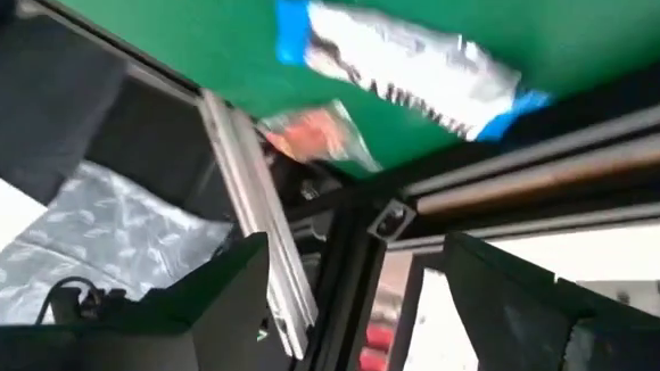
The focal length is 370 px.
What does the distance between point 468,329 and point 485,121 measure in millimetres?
78

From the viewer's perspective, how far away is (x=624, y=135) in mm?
126

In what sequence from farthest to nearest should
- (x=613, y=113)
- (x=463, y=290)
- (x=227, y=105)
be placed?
(x=227, y=105), (x=613, y=113), (x=463, y=290)

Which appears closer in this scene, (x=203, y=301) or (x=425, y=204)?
(x=203, y=301)

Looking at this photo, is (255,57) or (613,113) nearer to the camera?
(613,113)

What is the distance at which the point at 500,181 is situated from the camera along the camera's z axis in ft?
0.573

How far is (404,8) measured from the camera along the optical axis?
0.408 ft

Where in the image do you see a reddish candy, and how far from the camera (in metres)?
[315,138], 0.213 metres

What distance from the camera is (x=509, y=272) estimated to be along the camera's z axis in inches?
3.06

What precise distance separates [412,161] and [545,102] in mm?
73

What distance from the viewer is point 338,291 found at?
0.209m

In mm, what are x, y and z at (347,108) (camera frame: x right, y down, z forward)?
(9, -37, 180)

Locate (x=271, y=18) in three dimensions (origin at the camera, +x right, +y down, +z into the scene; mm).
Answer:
(-23, -66, 146)

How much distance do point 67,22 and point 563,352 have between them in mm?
244

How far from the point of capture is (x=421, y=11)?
123mm

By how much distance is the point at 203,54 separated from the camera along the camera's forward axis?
0.589ft

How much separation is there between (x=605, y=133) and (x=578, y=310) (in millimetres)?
93

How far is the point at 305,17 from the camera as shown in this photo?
0.428ft

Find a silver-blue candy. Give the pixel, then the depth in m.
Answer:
(399, 63), 0.130 m
